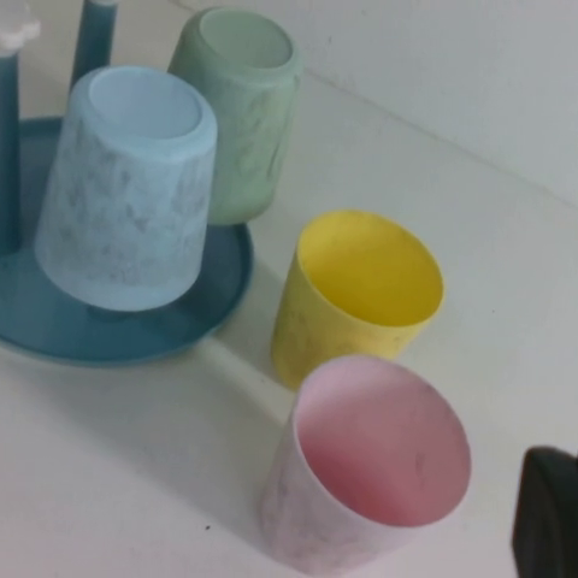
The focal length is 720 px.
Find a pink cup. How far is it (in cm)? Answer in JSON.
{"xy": [372, 466], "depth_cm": 33.4}
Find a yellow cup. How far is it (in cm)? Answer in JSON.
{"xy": [364, 285], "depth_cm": 38.5}
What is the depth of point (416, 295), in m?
0.360
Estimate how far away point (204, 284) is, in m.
0.405
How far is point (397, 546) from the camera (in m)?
0.274
